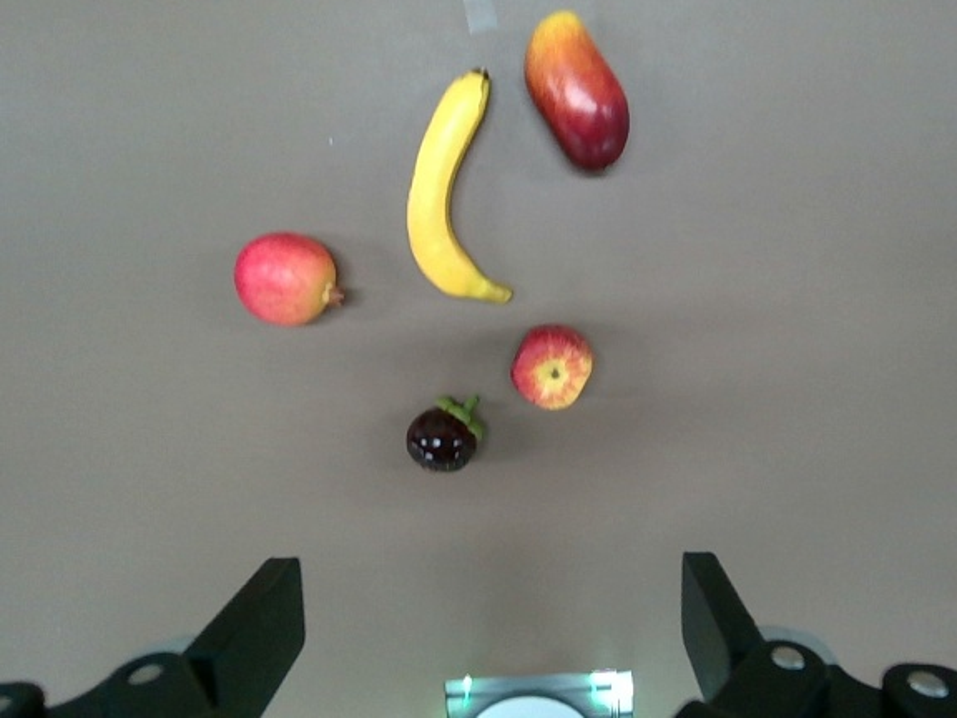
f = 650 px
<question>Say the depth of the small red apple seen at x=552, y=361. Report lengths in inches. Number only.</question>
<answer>21</answer>
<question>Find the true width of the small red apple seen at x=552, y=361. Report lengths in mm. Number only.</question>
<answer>61</answer>
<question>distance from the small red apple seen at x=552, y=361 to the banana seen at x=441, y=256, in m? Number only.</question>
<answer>0.13</answer>
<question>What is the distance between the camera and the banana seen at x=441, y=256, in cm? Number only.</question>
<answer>53</answer>
